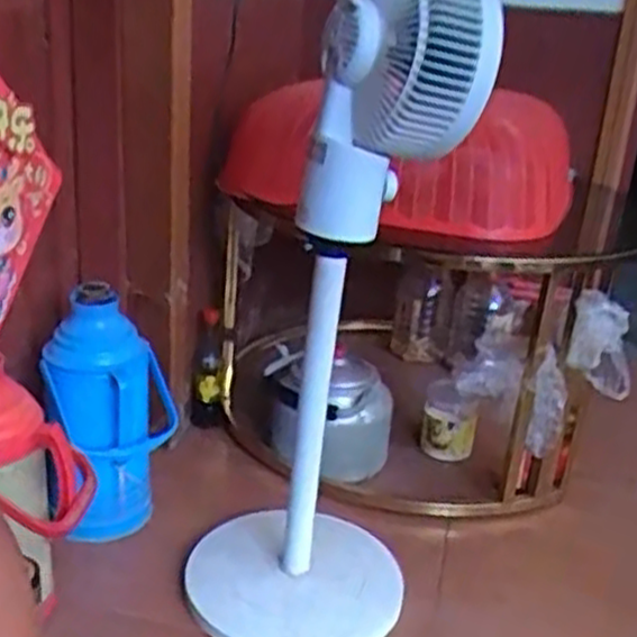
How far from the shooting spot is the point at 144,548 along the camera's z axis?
1253 millimetres

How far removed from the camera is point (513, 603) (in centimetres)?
113.9

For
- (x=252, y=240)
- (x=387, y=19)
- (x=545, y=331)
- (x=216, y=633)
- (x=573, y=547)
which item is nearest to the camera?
(x=387, y=19)

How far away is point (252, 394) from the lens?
1570 millimetres

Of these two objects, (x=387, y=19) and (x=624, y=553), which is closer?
(x=387, y=19)

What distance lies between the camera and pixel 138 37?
3.815 ft

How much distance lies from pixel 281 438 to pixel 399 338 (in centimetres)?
52.4

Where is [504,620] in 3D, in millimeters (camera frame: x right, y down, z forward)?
(245, 398, 1120)

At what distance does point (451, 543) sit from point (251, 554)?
32.4 centimetres

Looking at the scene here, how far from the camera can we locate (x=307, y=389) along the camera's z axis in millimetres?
1087

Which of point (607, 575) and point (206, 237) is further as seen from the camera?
point (206, 237)

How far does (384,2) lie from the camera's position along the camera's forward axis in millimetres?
831

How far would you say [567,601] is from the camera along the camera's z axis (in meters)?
1.13

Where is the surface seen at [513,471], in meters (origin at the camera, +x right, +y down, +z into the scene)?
(0.324, 0.253, 1.412)

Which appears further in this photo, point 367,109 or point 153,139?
point 153,139

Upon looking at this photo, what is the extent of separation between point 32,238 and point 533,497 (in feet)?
2.85

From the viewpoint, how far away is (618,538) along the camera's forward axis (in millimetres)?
1203

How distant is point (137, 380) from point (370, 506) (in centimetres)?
43.5

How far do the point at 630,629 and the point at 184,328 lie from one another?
2.616 ft

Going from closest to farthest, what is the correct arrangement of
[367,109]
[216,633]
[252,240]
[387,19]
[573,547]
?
[387,19], [367,109], [216,633], [573,547], [252,240]

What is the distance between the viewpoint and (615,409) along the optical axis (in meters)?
1.81

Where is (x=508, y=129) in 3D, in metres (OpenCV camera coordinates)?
(0.253, -0.252, 1.132)

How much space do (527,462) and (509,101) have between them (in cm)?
56.8
